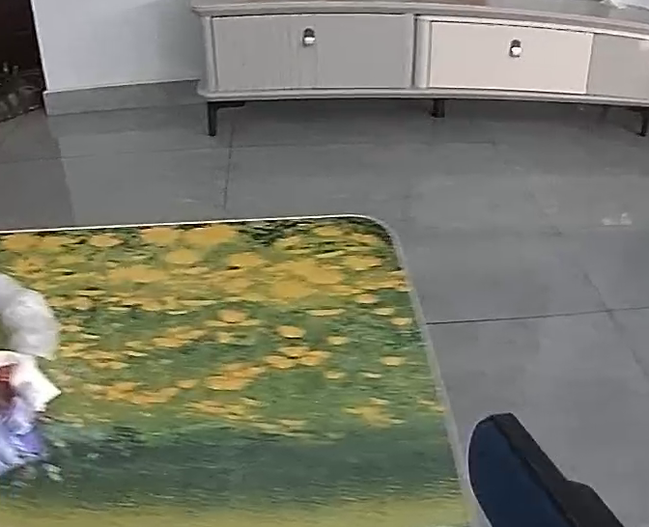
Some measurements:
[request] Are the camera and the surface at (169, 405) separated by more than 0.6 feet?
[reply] yep
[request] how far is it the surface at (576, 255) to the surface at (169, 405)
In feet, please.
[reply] approx. 4 feet
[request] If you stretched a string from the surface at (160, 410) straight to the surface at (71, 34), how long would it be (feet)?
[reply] approx. 6 feet
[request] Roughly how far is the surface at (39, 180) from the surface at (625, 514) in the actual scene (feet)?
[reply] approx. 5 feet
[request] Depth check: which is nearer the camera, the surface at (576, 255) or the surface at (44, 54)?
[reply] the surface at (576, 255)
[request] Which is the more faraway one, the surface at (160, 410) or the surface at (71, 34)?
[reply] the surface at (71, 34)
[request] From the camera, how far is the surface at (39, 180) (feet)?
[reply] approx. 5 feet
